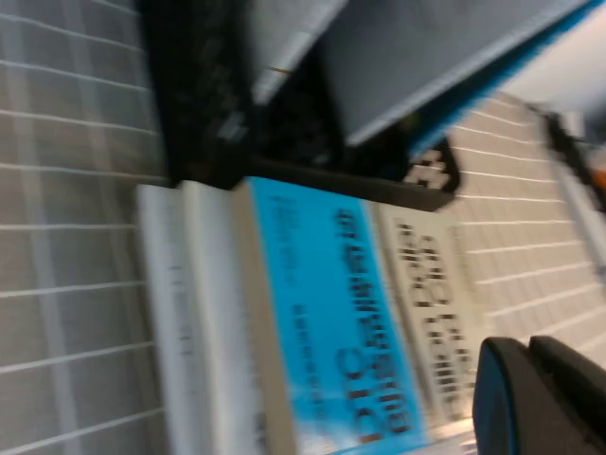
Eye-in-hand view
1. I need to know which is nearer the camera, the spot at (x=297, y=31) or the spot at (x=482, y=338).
spot at (x=297, y=31)
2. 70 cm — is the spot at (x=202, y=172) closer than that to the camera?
yes
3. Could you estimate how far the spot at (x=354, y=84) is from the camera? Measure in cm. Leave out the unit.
40.9
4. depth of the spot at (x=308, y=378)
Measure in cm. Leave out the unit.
31.7
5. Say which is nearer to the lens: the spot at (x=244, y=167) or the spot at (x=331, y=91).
spot at (x=244, y=167)
